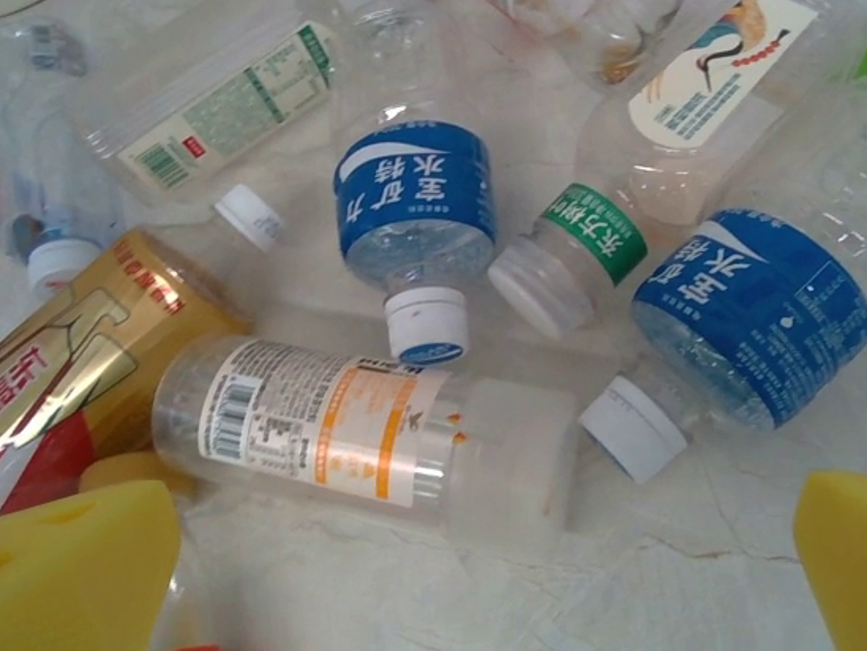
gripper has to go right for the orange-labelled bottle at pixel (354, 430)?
no
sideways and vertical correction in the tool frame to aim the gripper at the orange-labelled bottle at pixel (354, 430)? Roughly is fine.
left: 0.04m / down: 0.06m
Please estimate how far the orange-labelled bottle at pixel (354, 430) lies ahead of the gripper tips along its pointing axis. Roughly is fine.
0.09m
